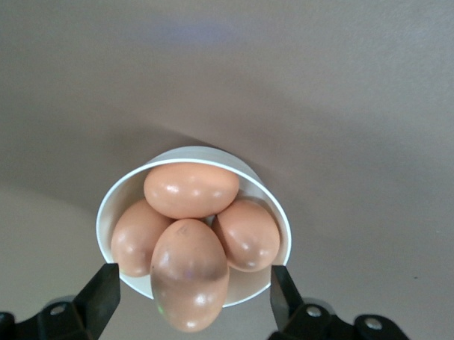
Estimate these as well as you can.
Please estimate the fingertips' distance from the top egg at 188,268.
1.5 centimeters.

